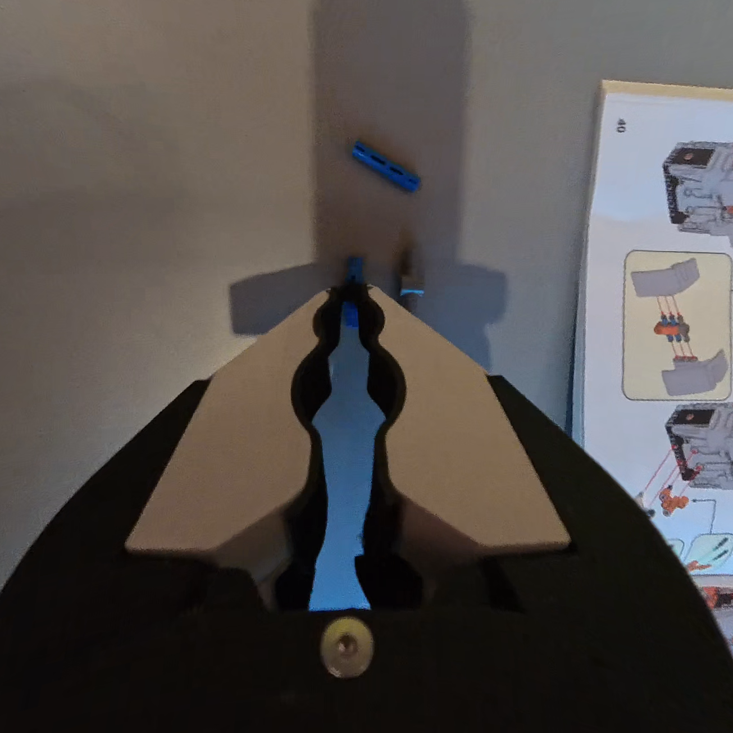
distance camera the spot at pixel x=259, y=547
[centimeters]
roughly 6.9 cm
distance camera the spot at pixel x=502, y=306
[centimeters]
roughly 16.1 cm
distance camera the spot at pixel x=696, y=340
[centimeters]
roughly 16.4 cm
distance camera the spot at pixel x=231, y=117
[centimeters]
roughly 13.5 cm
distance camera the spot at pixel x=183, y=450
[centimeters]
roughly 8.0 cm
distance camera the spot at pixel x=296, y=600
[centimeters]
roughly 18.0 cm
